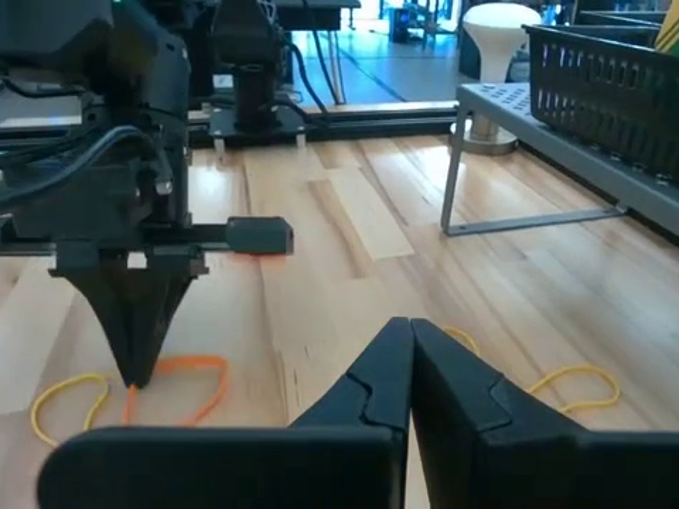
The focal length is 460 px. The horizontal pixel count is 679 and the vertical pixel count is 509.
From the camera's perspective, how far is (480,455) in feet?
0.183

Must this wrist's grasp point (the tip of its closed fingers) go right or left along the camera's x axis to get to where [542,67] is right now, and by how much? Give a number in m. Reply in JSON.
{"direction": "right", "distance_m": 0.099}

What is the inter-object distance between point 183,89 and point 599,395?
31.4 centimetres

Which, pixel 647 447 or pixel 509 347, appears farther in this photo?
pixel 509 347

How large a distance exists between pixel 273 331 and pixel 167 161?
133 mm

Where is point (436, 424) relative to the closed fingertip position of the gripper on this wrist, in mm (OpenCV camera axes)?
(-2, 10, -31)

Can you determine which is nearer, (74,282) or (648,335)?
(74,282)

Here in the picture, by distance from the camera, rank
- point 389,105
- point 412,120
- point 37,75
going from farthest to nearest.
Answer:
point 389,105
point 412,120
point 37,75

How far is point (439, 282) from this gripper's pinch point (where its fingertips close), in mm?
269

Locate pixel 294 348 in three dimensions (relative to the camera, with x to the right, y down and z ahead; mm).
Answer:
(-29, 62, 307)

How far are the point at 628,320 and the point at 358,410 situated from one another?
1.117 ft

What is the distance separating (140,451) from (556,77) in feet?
0.907

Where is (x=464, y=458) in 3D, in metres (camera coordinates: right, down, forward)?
(0.018, 0.029, 0.062)

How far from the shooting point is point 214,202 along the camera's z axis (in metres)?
0.487

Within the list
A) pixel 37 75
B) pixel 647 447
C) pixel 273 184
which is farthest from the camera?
pixel 273 184

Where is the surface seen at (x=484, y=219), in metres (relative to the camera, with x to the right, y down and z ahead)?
(0.149, -0.035, 0.460)

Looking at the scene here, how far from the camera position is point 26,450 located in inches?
9.68

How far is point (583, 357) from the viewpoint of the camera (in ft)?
0.966

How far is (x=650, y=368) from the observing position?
0.935 ft

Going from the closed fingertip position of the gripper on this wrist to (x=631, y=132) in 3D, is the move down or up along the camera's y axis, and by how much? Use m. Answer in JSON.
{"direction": "up", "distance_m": 0.079}

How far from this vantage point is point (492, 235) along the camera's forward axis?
1.419 ft

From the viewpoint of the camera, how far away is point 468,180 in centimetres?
54.4

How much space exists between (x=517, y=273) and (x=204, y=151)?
430 mm

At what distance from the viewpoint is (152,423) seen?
0.857 ft

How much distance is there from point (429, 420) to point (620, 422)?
9.13 inches

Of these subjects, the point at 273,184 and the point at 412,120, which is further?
the point at 412,120

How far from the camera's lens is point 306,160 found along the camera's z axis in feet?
1.940
